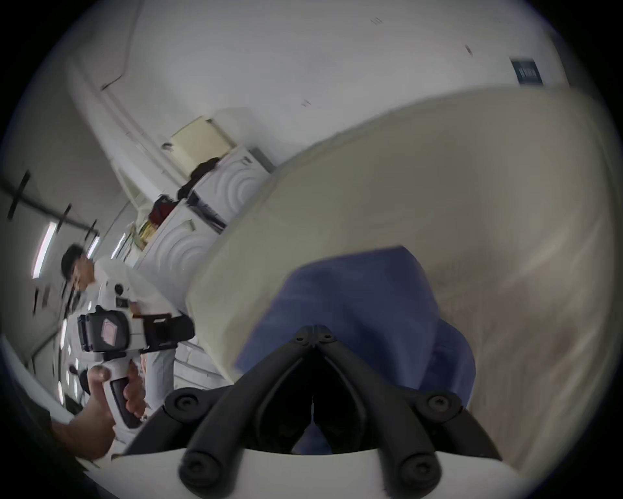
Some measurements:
how far is pixel column 268, row 230 from pixel column 187, row 288 in real life
~813 mm.
Looking at this photo, is pixel column 268, row 230 or pixel column 414, row 151 farther from where the picture was taken?
Pixel column 268, row 230.
Measure pixel column 232, row 291 to pixel column 286, row 92, straight line.
~1169 mm.
How far is pixel column 232, row 291 from where the picture was taken?
~435 mm.
Please determine whether pixel column 463, row 197 is closer to the camera than pixel column 187, row 288.
Yep.
In this picture, how far from the camera is pixel column 159, row 217?
~873 mm.
How far does pixel column 286, row 92 lie from the point of view of this shot?
~868 mm.
Estimate the true distance between pixel column 159, row 217 and pixel column 463, row 197.
~1333 mm.
